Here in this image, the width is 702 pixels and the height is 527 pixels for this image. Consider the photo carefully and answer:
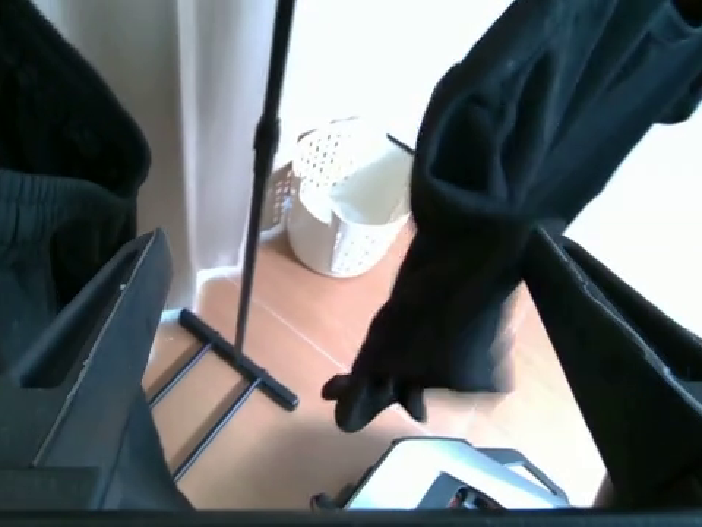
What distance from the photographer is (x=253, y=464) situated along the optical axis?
115.1cm

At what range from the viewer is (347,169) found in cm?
158.9

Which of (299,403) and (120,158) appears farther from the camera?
(299,403)

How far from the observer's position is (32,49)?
0.309 m

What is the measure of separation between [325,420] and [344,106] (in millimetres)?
893

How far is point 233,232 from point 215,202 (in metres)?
0.154

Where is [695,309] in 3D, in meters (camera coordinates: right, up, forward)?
(1.081, -0.145, 1.587)

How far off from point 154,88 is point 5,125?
390 millimetres

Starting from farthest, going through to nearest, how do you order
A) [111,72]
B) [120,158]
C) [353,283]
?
[353,283]
[111,72]
[120,158]

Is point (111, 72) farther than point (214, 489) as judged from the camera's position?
No

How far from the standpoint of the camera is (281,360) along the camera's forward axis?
1316 millimetres

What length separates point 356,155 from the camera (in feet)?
5.085

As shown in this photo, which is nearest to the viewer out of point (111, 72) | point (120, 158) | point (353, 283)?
point (120, 158)

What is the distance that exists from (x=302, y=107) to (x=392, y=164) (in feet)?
1.380

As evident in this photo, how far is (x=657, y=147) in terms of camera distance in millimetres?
1338

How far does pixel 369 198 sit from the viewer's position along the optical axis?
1.614m

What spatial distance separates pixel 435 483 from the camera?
3.280 ft

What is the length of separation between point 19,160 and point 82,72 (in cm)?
8.7

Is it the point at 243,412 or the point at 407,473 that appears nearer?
the point at 407,473

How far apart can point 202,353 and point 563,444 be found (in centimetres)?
104.2

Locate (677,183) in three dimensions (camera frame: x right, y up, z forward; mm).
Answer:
(888, 218, 1370)

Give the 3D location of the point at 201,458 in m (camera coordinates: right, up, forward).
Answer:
(-0.362, -0.471, 1.128)

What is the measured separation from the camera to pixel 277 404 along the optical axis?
48.99 inches
